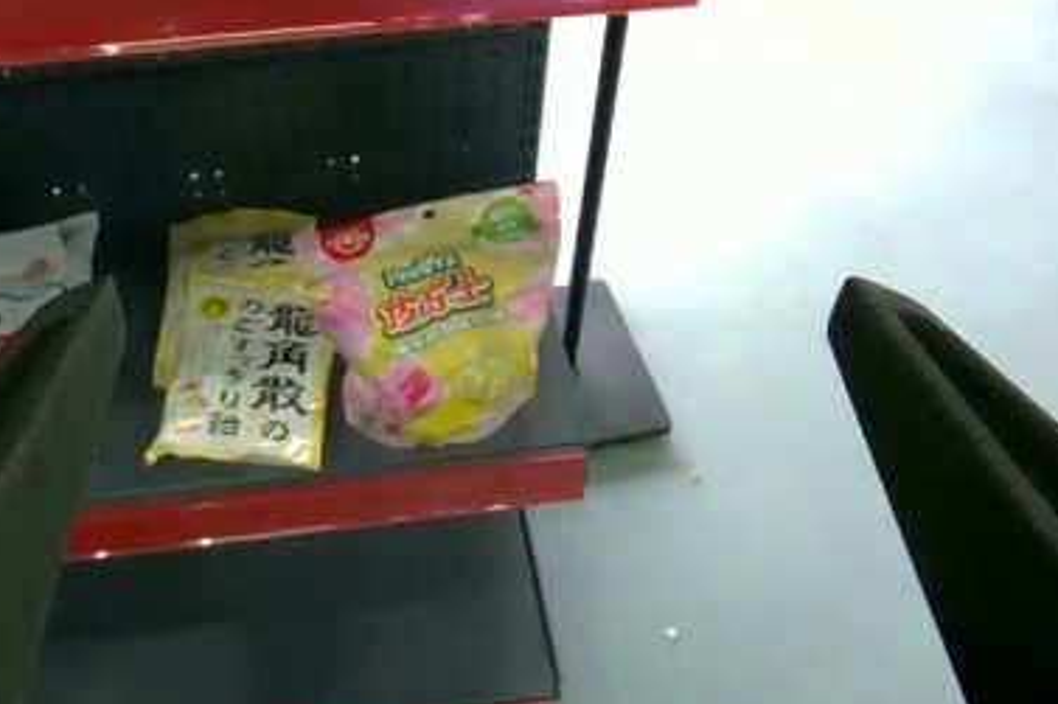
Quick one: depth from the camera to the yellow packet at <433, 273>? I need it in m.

It's 0.606 m away.

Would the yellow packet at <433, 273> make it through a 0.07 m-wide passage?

no

